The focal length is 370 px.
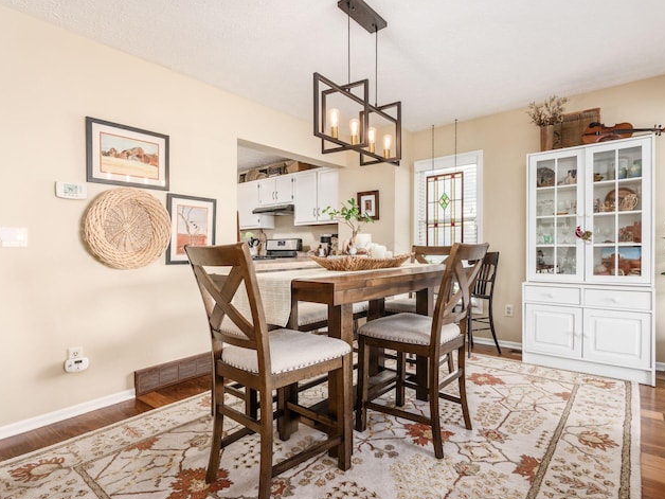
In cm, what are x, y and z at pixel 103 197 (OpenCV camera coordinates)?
(-155, -35, 247)

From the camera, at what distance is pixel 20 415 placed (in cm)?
217

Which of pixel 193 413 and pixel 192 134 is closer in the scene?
pixel 193 413

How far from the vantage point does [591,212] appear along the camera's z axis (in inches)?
124

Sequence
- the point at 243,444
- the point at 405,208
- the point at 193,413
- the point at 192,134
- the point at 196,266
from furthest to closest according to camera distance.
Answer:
the point at 405,208 > the point at 192,134 > the point at 193,413 > the point at 243,444 > the point at 196,266

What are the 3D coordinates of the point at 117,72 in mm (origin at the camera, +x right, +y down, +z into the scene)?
(-1523, -1250, 2588)

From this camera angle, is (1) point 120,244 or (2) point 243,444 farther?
(1) point 120,244

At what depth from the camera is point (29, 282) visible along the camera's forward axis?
221cm

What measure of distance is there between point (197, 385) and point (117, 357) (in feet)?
2.04

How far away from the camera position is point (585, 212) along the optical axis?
318 centimetres

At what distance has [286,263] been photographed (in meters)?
3.40

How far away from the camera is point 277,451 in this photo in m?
1.85

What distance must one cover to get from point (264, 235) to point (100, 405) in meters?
4.00

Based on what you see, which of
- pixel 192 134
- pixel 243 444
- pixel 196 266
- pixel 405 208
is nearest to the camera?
pixel 196 266

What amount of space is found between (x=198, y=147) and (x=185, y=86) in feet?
1.61

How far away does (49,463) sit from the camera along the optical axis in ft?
5.92

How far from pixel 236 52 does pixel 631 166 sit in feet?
10.7

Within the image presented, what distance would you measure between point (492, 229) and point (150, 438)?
141 inches

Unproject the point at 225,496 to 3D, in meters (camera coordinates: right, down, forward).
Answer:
(-0.45, 1.03, 1.52)

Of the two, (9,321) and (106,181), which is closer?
(9,321)

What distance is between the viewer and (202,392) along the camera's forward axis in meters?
2.71

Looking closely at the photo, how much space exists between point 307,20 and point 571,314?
306cm

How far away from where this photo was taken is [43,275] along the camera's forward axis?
2.27 meters
